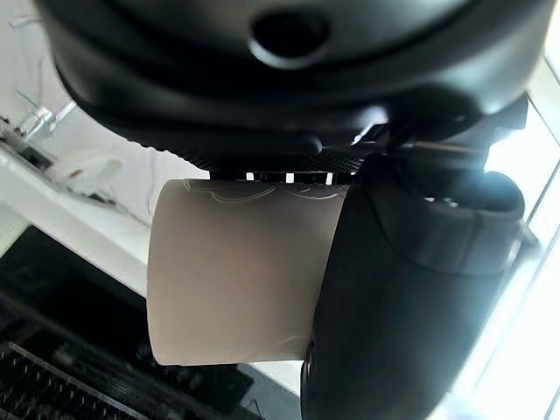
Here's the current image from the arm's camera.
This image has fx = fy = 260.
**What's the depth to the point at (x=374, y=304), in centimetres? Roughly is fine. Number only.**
6

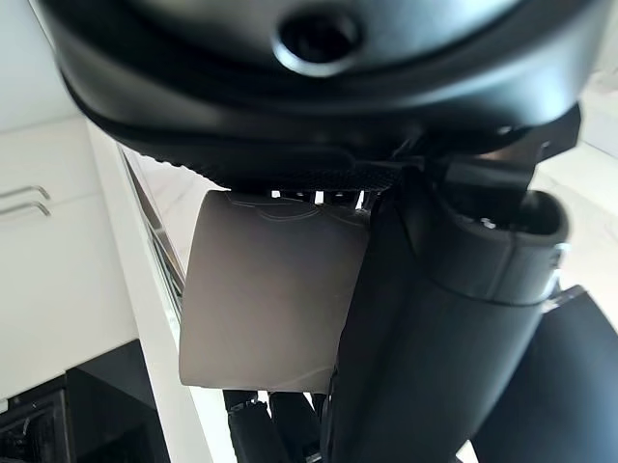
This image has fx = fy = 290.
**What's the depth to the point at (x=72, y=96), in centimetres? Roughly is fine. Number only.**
5

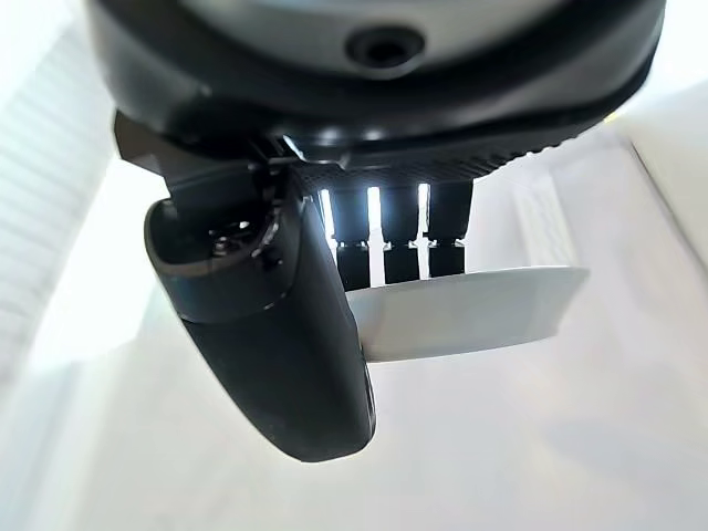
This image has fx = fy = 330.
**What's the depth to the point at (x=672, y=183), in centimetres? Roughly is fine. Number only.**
52

